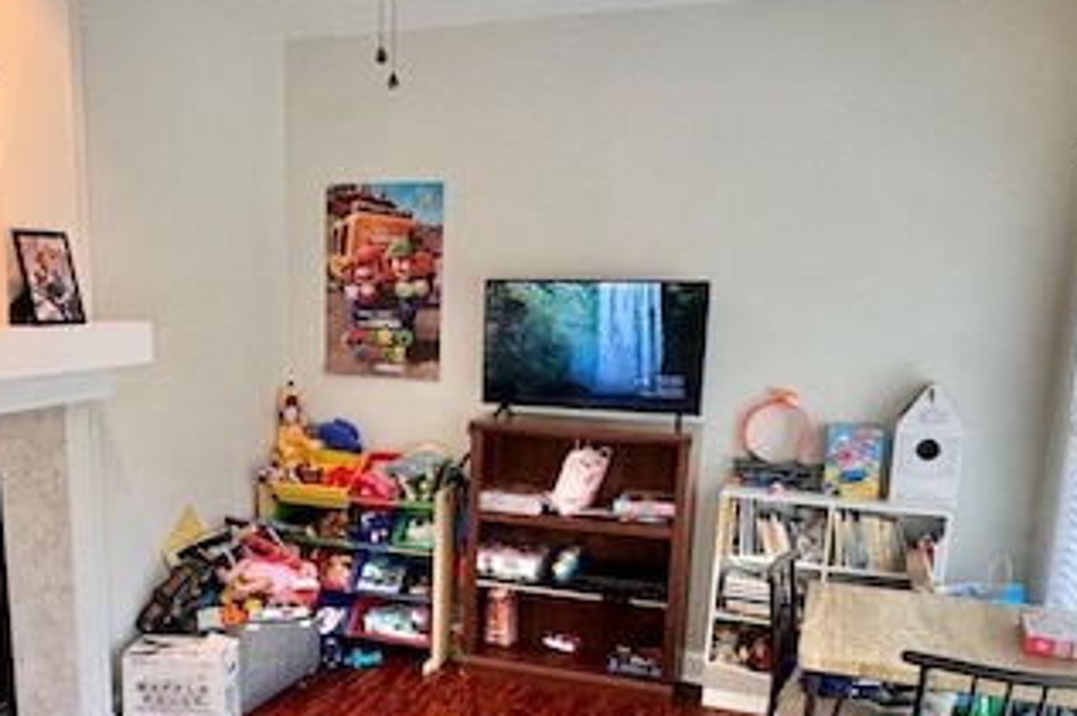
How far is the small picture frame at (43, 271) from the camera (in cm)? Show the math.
Edge pixels: (48, 229), (48, 325)
Real span ≈ 26.9 cm
Apparent span = 325 - 229 = 96 px
Focal length ≈ 1020 px
Distance from the camera = focal length · real span / apparent span = 1020 · 26.9 / 96 = 285.8 cm
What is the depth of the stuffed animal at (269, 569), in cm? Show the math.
Edge pixels: (220, 574), (318, 574)
Real span ≈ 38.9 cm
Apparent span = 318 - 220 = 98 px
Distance from the camera = focal length · real span / apparent span = 1020 · 38.9 / 98 = 404.9 cm
